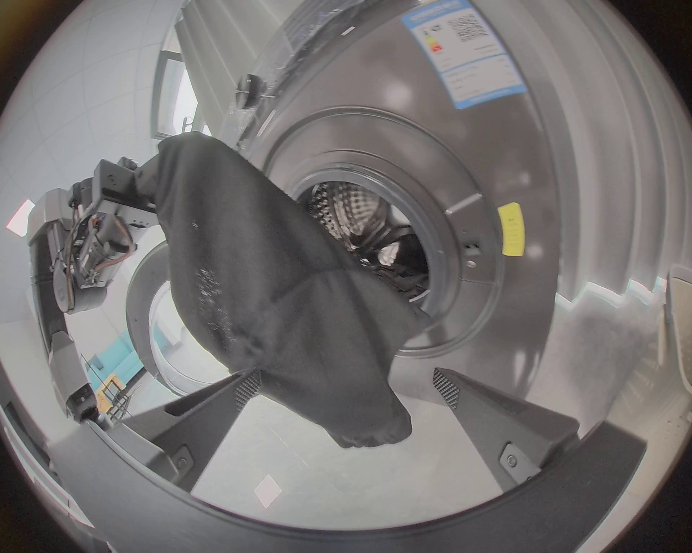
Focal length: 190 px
depth from camera for the spot at (507,269)
I need it in metres. Just the number.
0.167
Where along the depth axis is the spot at (435,327), counting from the camera in metres? Just the number.
0.284
Guess how far the spot at (508,356) is from the lens. I need it in metres. Just the number.
0.221
what depth is the spot at (467,133) at
I need it in metres. Just the number.
0.121
please estimate depth for the spot at (415,144)
I need it in metres. Just the number.
0.156
I wonder if the spot at (269,124) is further away from the camera than the spot at (500,193). Reply YES or NO.
YES
